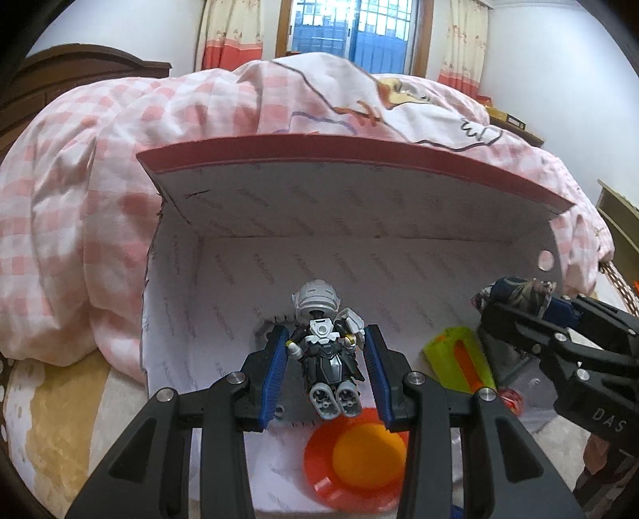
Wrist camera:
Q: Any idea how far the spot at 137,284 is from the open cardboard box near 399,256?
A: Approx. 18.9 cm
Q: Could you estimate how far the spot at 137,284 is from the camera?
A: Approx. 13.1 cm
Q: Taking 13 cm as the threshold, is the open cardboard box near 399,256 beyond it from the camera?
A: Yes
Q: If I'm looking through this camera, how far away is the spot at 411,327?
A: Approx. 15.8 cm
Q: Depth check: which is nearer the camera, the spot at 360,162 or the spot at 427,308?
A: The spot at 360,162
Q: farther from camera: the spot at 129,168 or the spot at 194,416?
A: The spot at 129,168
Q: Depth of the spot at 197,269 from the viewer?
A: Approx. 15.0 cm
Q: What distance is there between the spot at 129,168 and the spot at 197,269?
A: Approx. 8.5 cm
